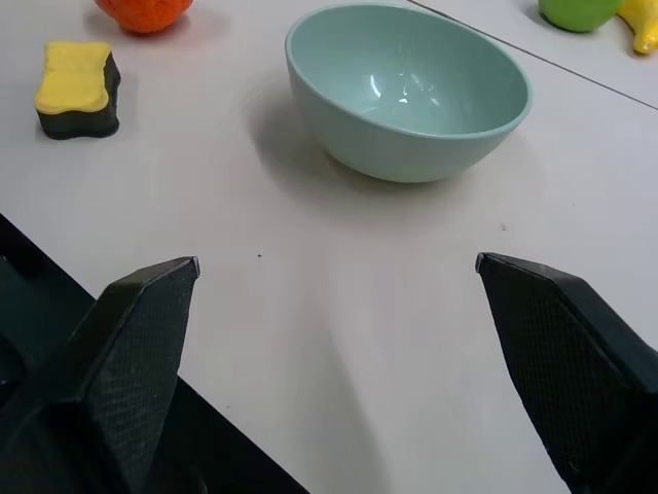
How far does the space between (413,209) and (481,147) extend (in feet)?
0.164

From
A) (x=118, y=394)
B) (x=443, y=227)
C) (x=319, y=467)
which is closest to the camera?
(x=118, y=394)

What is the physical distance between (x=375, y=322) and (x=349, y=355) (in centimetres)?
2.1

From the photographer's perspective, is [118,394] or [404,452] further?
[404,452]

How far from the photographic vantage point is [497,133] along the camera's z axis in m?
0.184

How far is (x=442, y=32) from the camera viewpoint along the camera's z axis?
0.826 feet

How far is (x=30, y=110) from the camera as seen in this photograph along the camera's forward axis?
0.247m

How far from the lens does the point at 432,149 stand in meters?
0.183

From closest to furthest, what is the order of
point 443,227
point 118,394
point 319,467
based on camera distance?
point 118,394
point 319,467
point 443,227

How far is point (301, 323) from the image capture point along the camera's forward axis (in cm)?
18.0

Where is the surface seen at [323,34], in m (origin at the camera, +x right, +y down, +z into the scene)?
(0.000, -0.125, 0.239)

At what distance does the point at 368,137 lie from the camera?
183 mm

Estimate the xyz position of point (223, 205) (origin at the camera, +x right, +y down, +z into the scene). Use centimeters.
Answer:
(-5.3, -2.1, 21.5)

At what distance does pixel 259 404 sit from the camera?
0.514 ft

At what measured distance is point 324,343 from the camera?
0.577ft

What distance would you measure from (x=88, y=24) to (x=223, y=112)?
157 mm

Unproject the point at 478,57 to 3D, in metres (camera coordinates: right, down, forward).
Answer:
(0.095, -0.116, 0.248)

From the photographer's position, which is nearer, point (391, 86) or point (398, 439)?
point (398, 439)

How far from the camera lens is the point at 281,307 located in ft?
0.602

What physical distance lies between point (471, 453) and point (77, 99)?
0.830 feet

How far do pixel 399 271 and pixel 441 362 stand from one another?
0.160 ft

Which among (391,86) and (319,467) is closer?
(319,467)

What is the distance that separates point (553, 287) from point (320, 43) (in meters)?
0.214
